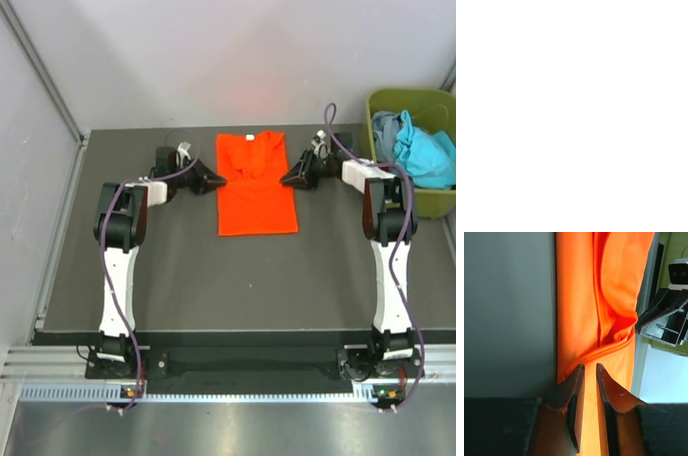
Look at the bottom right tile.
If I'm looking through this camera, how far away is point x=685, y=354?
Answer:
49.1 cm
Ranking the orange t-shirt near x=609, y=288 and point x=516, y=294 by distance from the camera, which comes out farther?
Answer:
the orange t-shirt near x=609, y=288
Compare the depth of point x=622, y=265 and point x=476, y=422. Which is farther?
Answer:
point x=622, y=265
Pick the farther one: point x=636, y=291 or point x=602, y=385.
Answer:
point x=636, y=291
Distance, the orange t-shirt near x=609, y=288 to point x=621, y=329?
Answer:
4.3 cm
